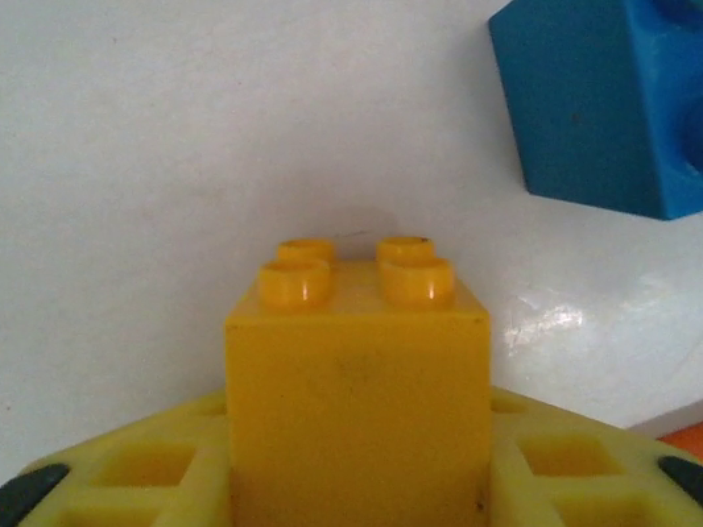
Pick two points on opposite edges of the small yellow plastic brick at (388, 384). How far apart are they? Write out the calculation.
Actual span ≈ 3.1 cm
Opposite edges: (227, 384), (488, 384)
Span in pixels = 488 - 227 = 261 px
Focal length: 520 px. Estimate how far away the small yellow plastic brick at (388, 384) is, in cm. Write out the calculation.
Depth = focal length · actual span / span in pixels = 520 · 3.1 / 261 = 6.2 cm
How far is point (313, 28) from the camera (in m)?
0.087
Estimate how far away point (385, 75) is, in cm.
8.8
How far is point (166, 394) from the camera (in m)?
0.093
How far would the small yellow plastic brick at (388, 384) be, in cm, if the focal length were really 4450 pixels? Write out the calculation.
Depth = focal length · actual span / span in pixels = 4450 · 3.1 / 261 = 52.9 cm
